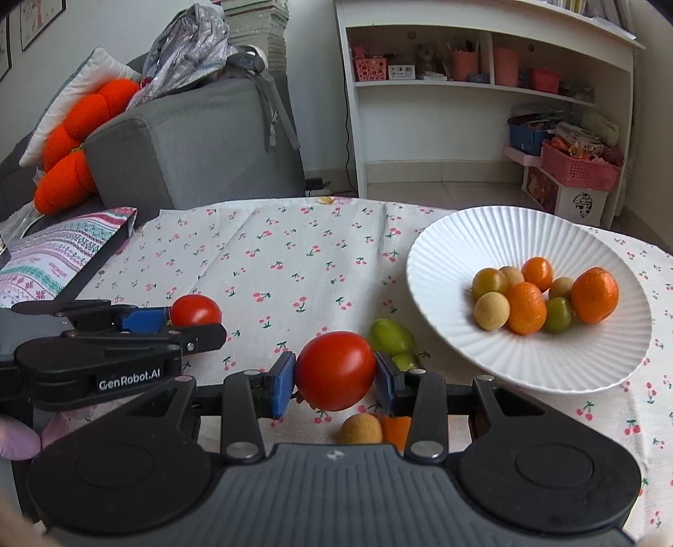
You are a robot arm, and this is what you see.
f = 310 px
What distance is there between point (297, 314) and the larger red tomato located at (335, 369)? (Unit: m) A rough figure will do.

roughly 0.14 meters

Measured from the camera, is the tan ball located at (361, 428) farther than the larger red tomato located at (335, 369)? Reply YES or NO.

YES

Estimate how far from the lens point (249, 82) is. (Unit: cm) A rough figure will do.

roughly 66 centimeters

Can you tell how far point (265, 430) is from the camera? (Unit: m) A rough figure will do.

roughly 0.18 meters

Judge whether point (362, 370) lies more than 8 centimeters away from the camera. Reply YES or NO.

YES

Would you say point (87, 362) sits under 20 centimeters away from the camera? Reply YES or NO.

YES

